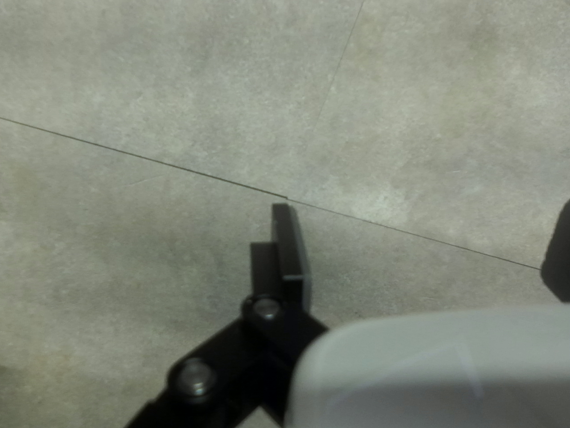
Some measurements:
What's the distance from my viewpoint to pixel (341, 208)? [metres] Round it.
About 0.29 metres.
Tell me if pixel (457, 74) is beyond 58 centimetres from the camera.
Nope.
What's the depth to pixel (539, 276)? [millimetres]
About 329 millimetres.
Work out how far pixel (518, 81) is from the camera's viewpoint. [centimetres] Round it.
About 26 centimetres.
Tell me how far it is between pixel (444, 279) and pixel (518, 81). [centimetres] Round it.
About 13 centimetres.
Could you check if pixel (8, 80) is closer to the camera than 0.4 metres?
Yep.
